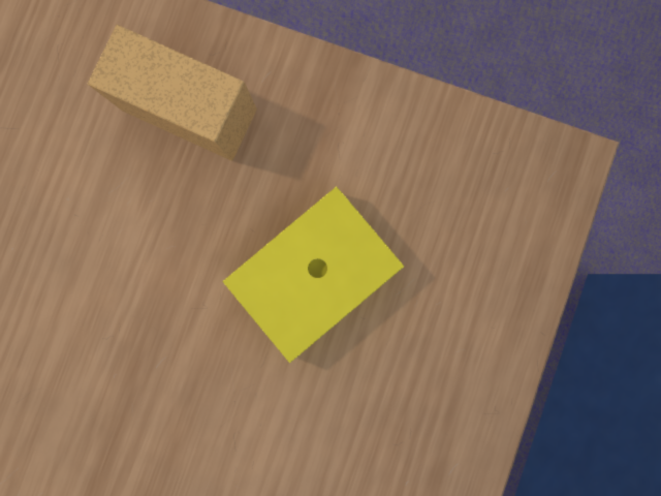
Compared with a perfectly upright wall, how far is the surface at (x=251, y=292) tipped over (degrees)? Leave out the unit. 90
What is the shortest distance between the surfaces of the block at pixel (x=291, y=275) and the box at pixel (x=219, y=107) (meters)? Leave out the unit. 0.069
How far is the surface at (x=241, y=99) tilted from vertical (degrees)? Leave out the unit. 1
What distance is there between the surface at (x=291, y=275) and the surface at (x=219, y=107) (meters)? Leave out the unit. 0.121
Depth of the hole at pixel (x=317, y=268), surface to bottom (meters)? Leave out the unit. 0.010
